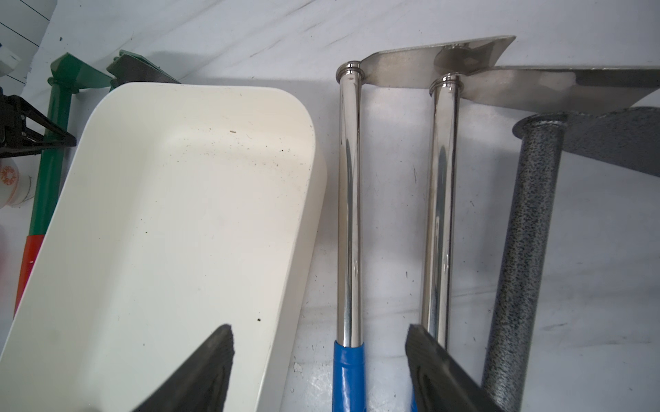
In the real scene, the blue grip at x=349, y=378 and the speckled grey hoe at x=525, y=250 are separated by 156 mm, point to point.
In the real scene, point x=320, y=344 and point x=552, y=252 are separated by 204 mm, point to point.
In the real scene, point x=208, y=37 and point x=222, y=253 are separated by 295 mm, point to point.
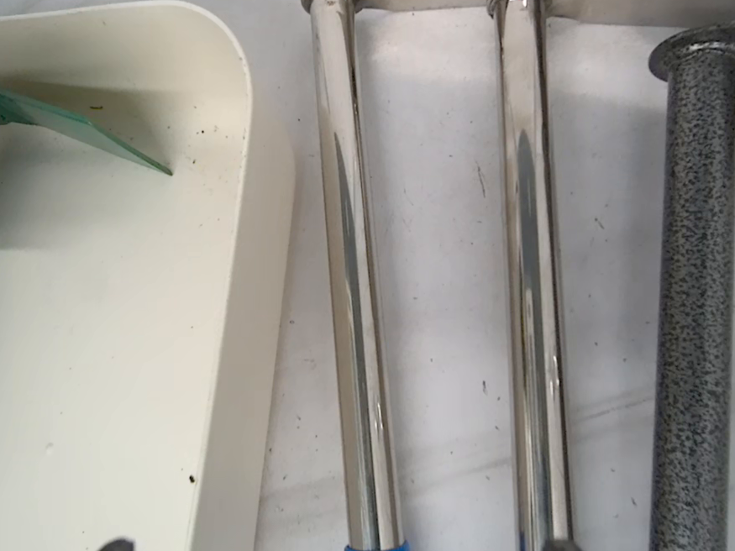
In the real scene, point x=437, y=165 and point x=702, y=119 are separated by 108 mm, point to point.
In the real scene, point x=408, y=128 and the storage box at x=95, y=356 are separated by 193 mm, point to point.
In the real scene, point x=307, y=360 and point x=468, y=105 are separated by 137 mm, point to point.
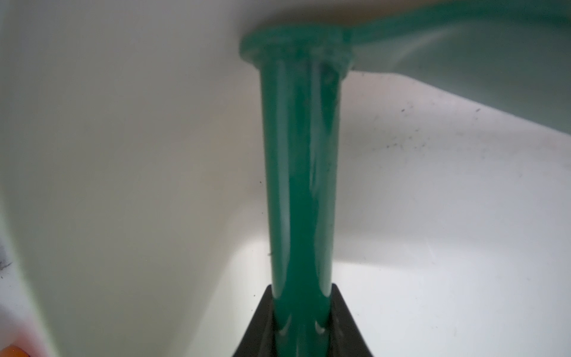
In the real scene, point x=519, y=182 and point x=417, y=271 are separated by 53 mm, point to point.
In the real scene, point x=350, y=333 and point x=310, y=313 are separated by 15 mm, point to point.
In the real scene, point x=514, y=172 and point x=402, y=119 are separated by 47 mm, point to point.
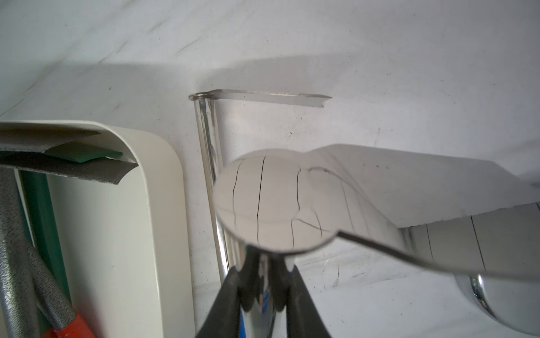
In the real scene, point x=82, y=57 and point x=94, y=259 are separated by 248 mm, point to point.
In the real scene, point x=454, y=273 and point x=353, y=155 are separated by 168 mm, point to point.
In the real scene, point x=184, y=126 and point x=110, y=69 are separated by 112 mm, point to point.
